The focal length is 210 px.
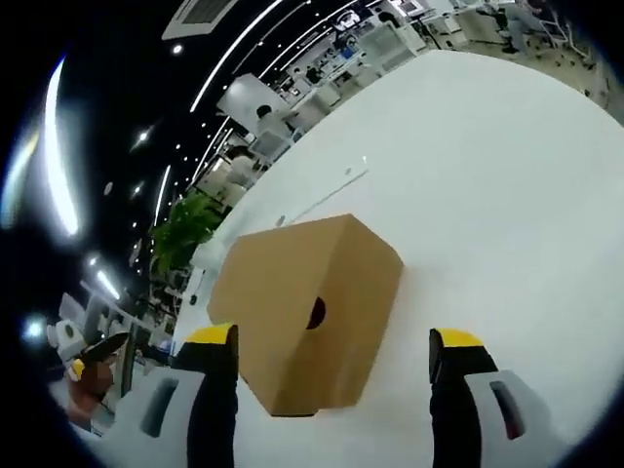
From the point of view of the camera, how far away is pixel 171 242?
60.4 centimetres

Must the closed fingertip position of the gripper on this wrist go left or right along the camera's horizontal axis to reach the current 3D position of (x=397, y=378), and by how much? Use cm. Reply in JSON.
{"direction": "right", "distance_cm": 5.0}

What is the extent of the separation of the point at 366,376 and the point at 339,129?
628mm

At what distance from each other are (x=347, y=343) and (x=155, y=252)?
78.0 cm

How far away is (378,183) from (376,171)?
35mm

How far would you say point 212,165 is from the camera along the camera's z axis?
4976 millimetres

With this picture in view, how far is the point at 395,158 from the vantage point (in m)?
0.300

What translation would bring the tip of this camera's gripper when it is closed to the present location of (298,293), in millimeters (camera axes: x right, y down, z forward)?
(-31, -15, 15)

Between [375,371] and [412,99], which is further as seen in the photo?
[412,99]

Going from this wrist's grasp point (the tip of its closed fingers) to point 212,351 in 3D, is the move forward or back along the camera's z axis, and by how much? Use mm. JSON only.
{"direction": "back", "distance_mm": 57}

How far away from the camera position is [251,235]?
31.6 centimetres

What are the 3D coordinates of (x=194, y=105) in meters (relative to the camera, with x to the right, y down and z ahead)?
(-2.765, -2.794, 3.003)

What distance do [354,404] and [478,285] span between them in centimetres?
15.4

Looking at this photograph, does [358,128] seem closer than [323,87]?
Yes

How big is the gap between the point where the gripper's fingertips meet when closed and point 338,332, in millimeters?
12

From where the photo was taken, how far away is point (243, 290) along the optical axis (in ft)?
0.726

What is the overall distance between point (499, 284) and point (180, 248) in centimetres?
82.8

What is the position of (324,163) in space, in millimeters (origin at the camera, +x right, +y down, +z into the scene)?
(-4, -190, 498)

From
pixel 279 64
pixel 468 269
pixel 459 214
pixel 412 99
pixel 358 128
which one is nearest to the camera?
pixel 468 269

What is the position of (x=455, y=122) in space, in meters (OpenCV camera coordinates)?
(0.200, -0.179, 0.233)

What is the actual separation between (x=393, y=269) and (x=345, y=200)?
186 millimetres

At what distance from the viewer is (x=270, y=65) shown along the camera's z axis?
4.259m

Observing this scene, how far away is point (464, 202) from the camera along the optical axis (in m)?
0.177

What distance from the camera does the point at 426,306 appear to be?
0.523 ft

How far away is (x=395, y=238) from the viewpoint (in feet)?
0.741

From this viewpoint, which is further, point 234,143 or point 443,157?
point 234,143

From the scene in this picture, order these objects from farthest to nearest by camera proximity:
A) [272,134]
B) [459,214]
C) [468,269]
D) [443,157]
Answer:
[272,134] → [443,157] → [459,214] → [468,269]
